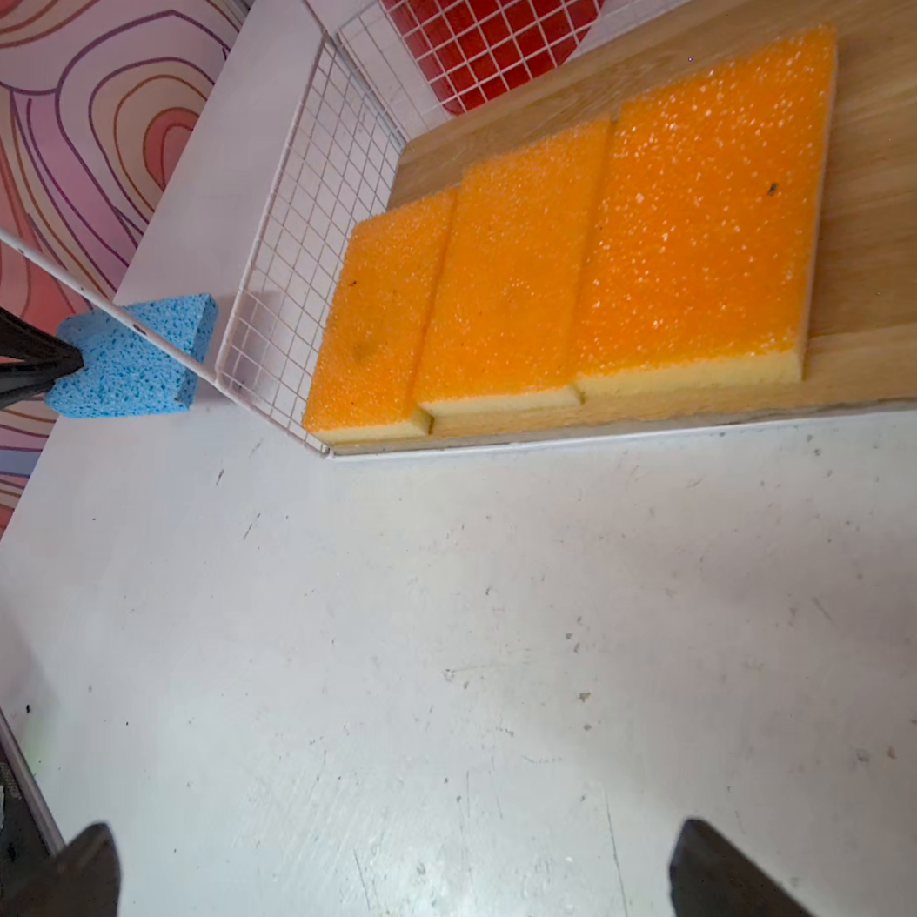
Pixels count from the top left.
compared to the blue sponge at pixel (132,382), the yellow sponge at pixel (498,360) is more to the right in this shot.
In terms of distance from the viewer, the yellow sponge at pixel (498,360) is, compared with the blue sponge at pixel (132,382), closer.
